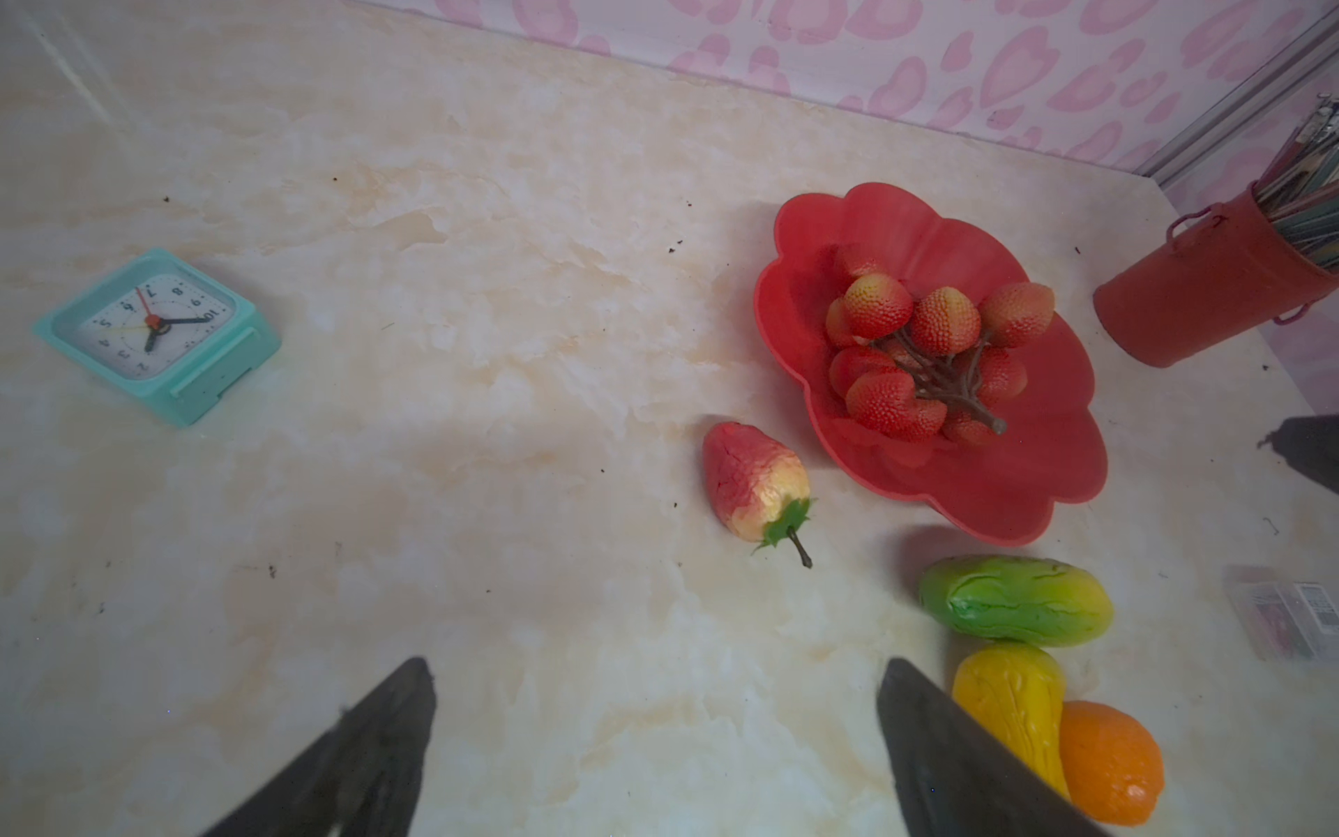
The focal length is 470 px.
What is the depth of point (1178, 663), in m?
0.307
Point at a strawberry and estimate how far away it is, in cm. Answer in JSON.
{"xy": [755, 472], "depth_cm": 23.9}
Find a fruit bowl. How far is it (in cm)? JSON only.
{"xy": [997, 486], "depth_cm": 29.6}
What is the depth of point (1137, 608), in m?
0.318
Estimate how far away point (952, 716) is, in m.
0.074
